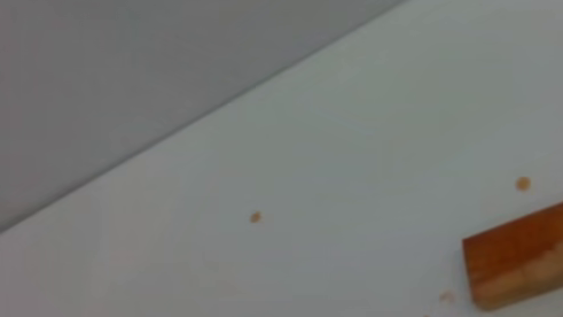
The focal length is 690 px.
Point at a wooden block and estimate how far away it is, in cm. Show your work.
Position in the image: (547, 250)
Opposite edges: (523, 217), (547, 291)
Apparent size = sqrt((547 - 523)^2 + (291 - 217)^2) = 78 px
True size ≈ 3.1 cm
Depth = focal length * true size / apparent size = 690 * 3.1 / 78 = 27.4 cm
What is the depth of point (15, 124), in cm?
50.2
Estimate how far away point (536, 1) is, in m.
0.391
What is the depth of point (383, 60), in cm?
44.0
